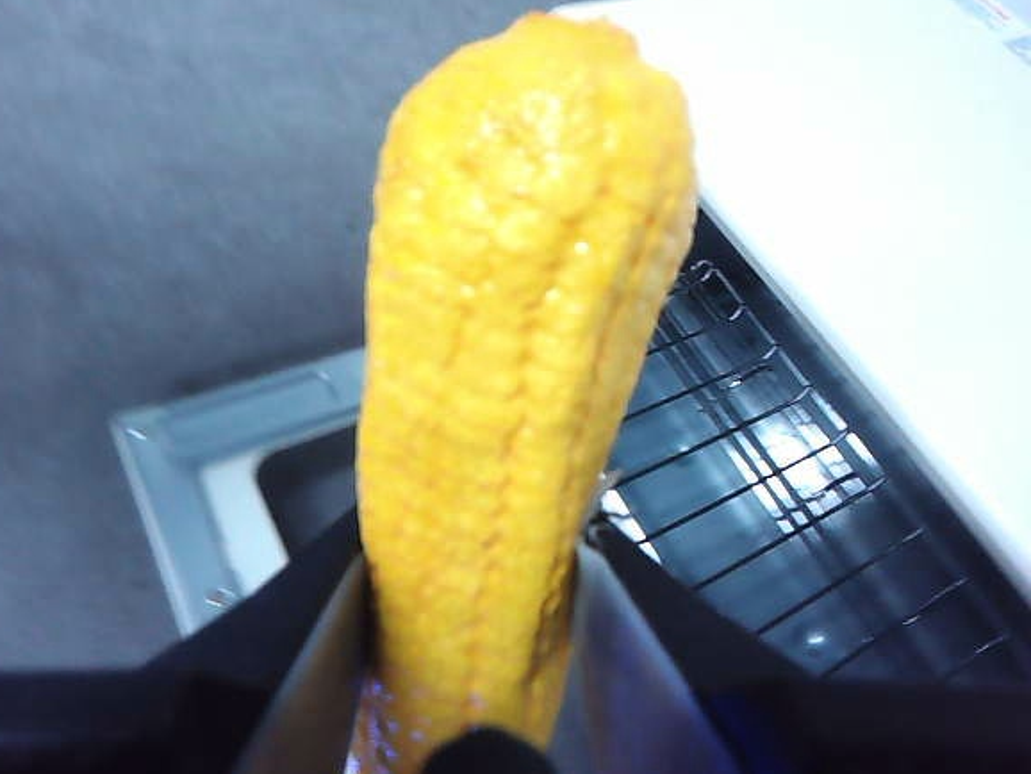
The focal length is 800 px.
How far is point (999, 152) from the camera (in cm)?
27.2
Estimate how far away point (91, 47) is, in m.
0.504
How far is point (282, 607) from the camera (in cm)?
9.3
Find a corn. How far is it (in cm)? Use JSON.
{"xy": [514, 354], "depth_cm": 8.9}
